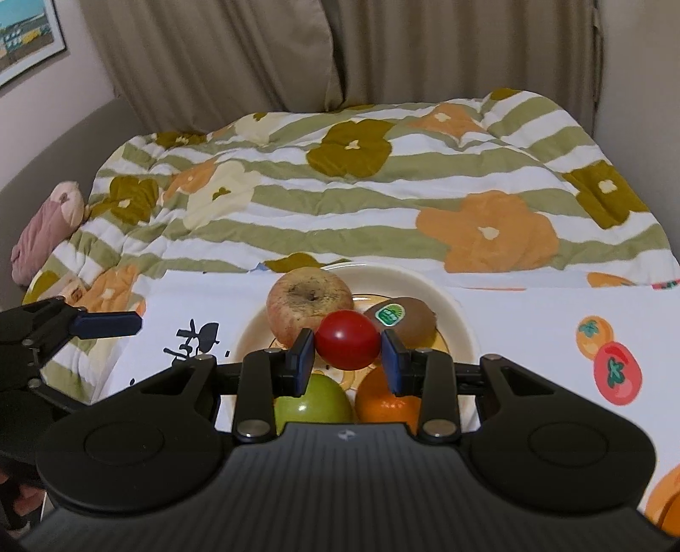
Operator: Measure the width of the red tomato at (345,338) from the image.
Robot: The true width of the red tomato at (345,338) is 3 centimetres.
